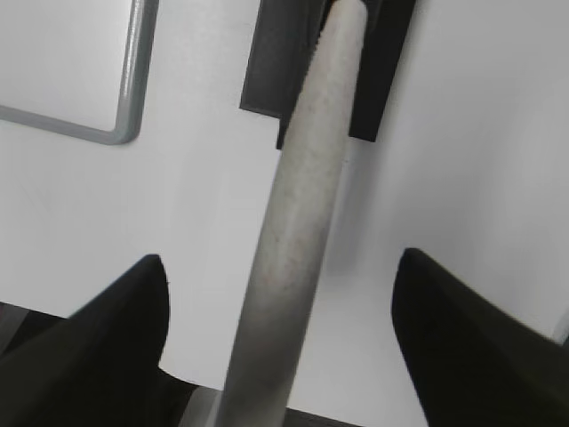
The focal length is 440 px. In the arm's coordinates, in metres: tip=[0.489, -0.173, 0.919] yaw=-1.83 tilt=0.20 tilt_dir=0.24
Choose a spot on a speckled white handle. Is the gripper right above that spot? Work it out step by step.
Speckled white handle: pixel (302, 214)
Where the gripper would land: (281, 288)
Error right in the image: about 0.006 m
Error up in the image: about 0.024 m
Image right, in the arm's axes = (cos(yaw), sin(yaw)) = (cos(-1.83), sin(-1.83)) = (-0.256, -0.967)
Image up, in the arm's axes = (-sin(yaw), cos(yaw)) = (0.967, -0.256)
Move = error right * image right + error up * image up = 0.006 * (-0.256, -0.967) + 0.024 * (0.967, -0.256) = (0.022, -0.012) m
New position = tip + move = (0.489, -0.173) + (0.022, -0.012) = (0.511, -0.185) m
Length of the move = sqrt(0.022^2 + (-0.012)^2) = 0.025 m
Lined up (within 0.02 m)? 0.025 >= 0.02, so no
